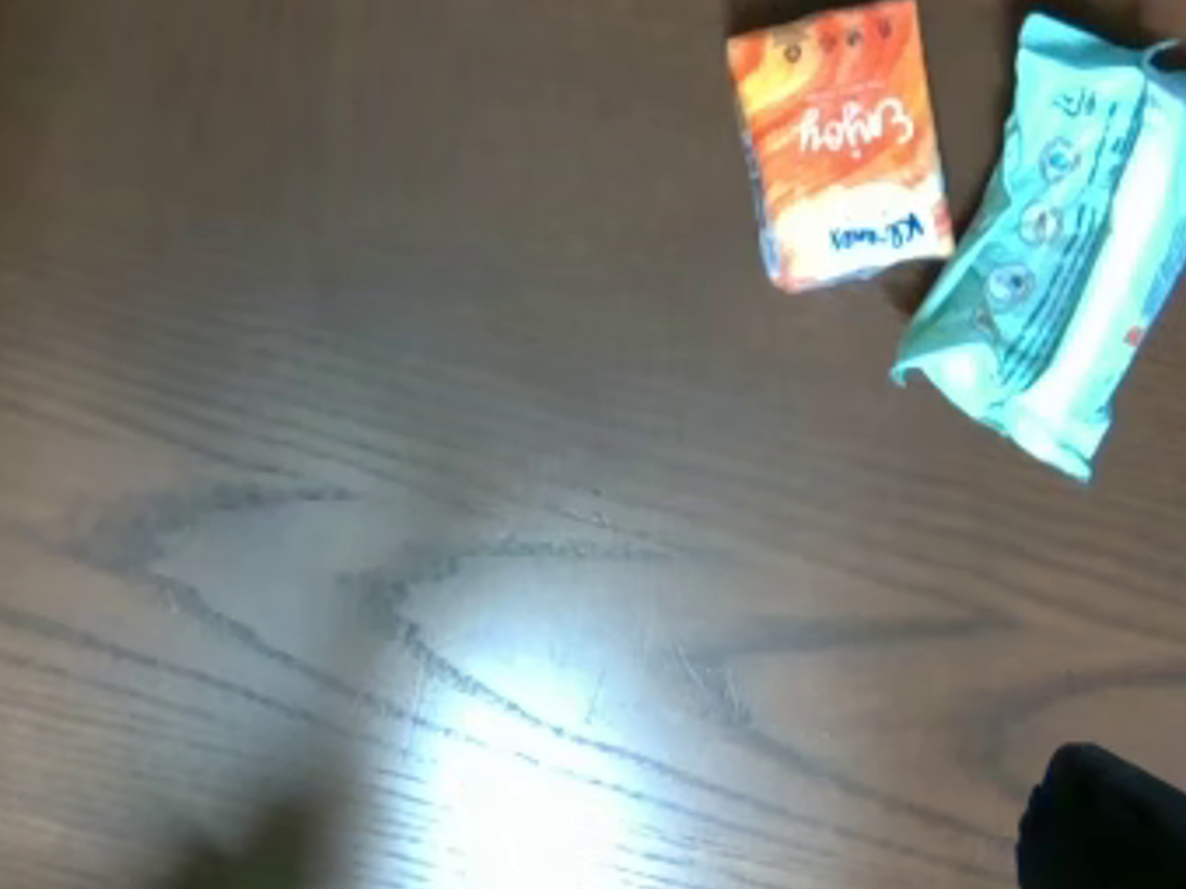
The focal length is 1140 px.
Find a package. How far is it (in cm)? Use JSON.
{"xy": [1131, 134], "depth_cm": 32.0}
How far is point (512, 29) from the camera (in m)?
0.352
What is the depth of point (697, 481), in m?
0.373
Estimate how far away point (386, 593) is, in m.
0.390
